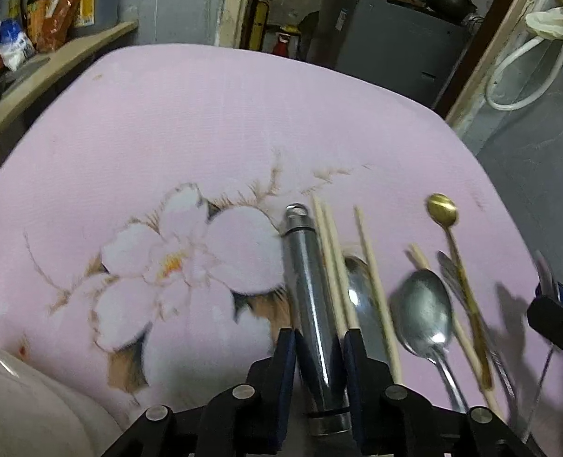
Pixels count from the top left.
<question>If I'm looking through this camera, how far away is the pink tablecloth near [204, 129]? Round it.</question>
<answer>19 centimetres</answer>
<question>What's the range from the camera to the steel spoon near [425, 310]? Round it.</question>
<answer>12 centimetres</answer>
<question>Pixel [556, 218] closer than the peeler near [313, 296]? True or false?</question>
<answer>false</answer>
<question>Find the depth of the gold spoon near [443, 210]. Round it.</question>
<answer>19 centimetres</answer>
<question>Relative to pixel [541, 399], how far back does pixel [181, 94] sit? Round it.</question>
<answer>12 centimetres</answer>
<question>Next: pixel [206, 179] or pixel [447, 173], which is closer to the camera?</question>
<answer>pixel [206, 179]</answer>
